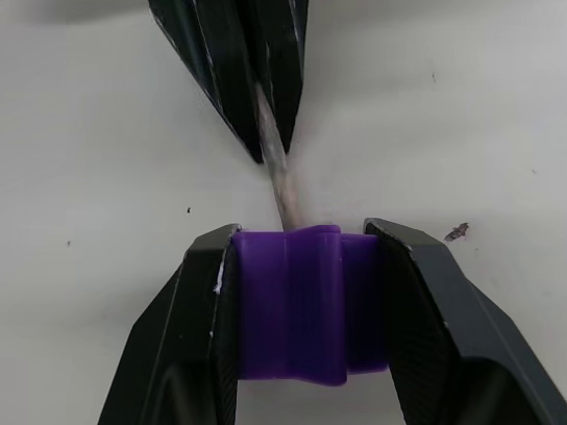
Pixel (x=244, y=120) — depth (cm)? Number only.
9.6

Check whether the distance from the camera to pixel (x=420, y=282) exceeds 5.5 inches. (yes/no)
no

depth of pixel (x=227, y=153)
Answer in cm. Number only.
10.7

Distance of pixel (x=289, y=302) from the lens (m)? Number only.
0.083

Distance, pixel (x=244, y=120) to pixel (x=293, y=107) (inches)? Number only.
0.5

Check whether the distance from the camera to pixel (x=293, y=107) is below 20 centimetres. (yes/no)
yes

